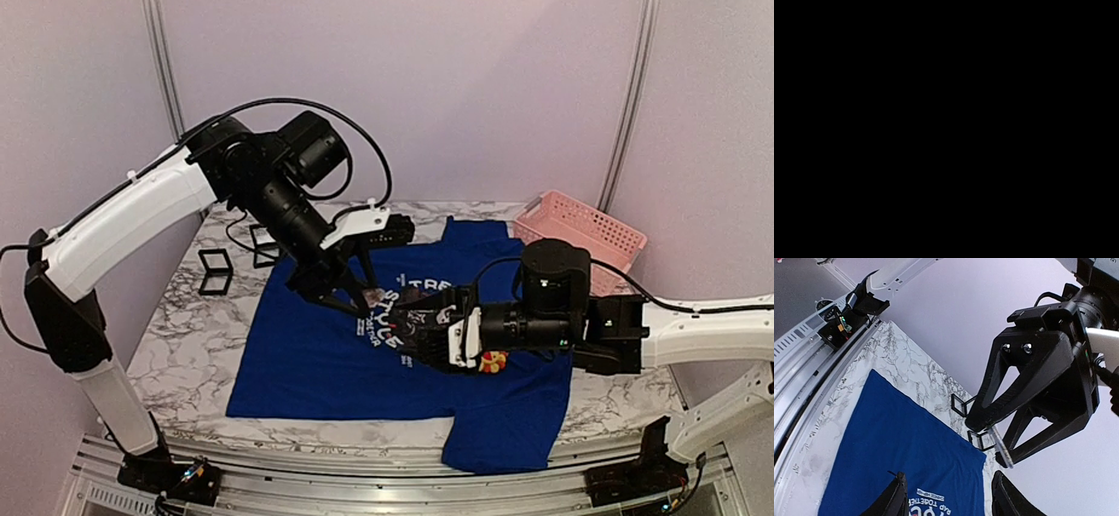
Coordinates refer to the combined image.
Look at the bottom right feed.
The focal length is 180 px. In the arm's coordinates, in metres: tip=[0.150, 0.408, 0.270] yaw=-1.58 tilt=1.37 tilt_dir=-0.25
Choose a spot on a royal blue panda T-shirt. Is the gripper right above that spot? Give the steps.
Royal blue panda T-shirt: at (898, 440)
Going straight down, the gripper lands at: (827, 499)
Offset right in the image ≈ 0.111 m
Offset up in the image ≈ 0.163 m
Image right, in the arm's axes = (cos(yaw), sin(yaw)) = (cos(-1.58), sin(-1.58)) = (-0.009, -1.000)
Image up, in the arm's axes = (-sin(yaw), cos(yaw)) = (1.000, -0.009)
Move = offset right × image right + offset up × image up = 0.111 × (-0.009, -1.000) + 0.163 × (1.000, -0.009) = (0.162, -0.112) m
Goal = tip + move = (0.150, 0.408) + (0.162, -0.112) = (0.312, 0.296) m
Length of the move = √(0.162² + (-0.112)²) = 0.197 m
Lined up (within 0.02 m)? 0.197 ≥ 0.02, so no
